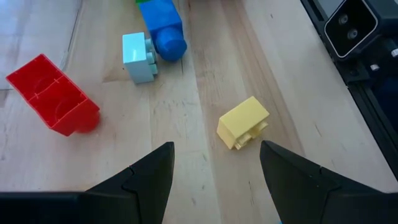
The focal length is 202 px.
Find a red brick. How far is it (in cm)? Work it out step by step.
Location: (53, 93)
Edge pixels: (23, 66), (88, 132)
Size in pixels = √((88 - 23)² + (132 - 66)²) = 93 px
Actual size ≈ 6.9 cm
Depth = focal length · actual size / size in pixels = 202 · 6.9 / 93 = 15.0 cm
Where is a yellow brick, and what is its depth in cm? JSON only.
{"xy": [242, 121], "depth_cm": 14.1}
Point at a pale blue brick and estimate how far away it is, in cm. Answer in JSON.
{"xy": [138, 56], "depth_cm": 16.6}
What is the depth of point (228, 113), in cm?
14.4
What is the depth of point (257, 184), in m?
0.154
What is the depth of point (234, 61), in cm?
20.2
